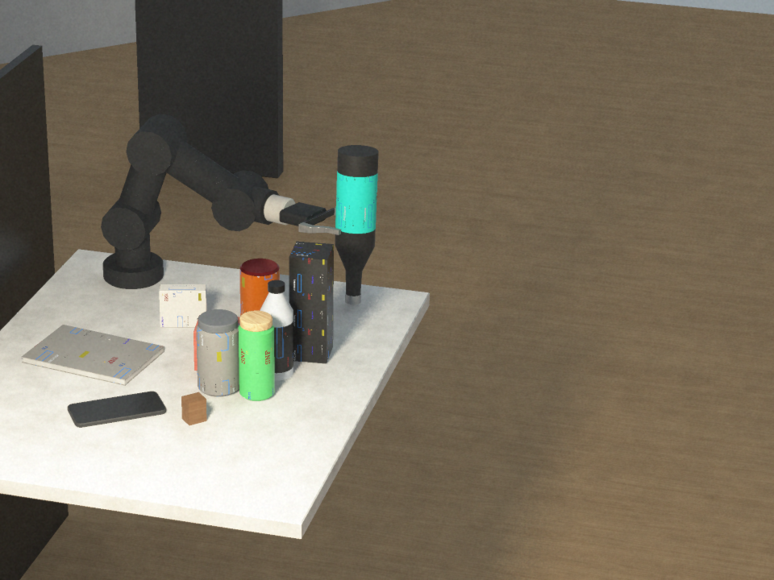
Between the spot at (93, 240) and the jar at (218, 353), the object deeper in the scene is the spot at (93, 240).
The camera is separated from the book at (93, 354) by 3.75 m.
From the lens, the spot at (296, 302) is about 3.71 m away.
